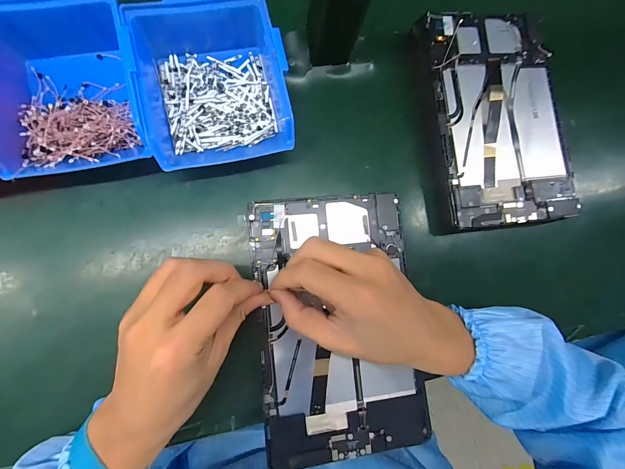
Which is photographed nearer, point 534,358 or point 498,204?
point 534,358

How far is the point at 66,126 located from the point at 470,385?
41.1 centimetres

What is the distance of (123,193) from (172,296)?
0.509 ft

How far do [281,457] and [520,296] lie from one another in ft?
1.04

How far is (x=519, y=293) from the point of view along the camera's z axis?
362 millimetres

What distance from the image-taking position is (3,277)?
0.27 metres

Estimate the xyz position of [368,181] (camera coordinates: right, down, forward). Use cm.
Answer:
(6.2, -6.0, 33.1)

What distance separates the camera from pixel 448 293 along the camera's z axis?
0.33 metres

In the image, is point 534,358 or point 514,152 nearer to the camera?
point 534,358

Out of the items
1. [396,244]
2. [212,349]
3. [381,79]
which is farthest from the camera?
[381,79]

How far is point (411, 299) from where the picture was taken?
223mm

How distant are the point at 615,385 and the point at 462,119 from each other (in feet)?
0.90

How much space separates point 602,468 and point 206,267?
318 mm

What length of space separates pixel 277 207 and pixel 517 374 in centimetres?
23.6

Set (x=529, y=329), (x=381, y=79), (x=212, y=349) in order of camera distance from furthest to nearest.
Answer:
(x=381, y=79) → (x=529, y=329) → (x=212, y=349)

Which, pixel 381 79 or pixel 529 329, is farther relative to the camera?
pixel 381 79

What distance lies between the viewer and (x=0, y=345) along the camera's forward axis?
26.9 centimetres

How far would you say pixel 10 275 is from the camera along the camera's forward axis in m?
0.28

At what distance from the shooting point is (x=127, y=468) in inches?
7.89

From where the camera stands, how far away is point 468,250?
34.2 cm

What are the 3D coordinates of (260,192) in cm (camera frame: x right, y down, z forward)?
(-5.4, -4.4, 31.2)

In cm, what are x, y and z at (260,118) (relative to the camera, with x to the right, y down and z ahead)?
(-5.5, -12.2, 31.0)

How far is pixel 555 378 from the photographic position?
9.67 inches
